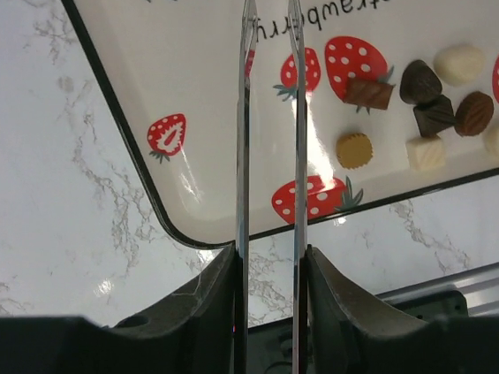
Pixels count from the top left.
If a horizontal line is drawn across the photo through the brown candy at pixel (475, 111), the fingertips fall below it.
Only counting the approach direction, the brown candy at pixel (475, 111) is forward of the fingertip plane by 0.152 m.
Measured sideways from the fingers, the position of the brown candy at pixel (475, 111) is 0.164 m to the right.
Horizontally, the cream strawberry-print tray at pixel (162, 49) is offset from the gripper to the left.
